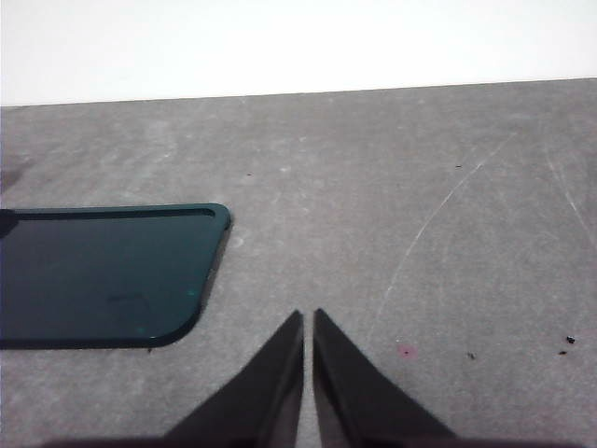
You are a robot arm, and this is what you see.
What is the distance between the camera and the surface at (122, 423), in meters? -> 0.224
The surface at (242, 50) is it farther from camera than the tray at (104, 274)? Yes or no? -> yes
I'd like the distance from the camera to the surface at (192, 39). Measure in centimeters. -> 64.8
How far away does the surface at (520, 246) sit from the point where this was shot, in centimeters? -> 32.9
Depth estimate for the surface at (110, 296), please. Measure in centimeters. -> 30.3
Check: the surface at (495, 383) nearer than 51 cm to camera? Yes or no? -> yes
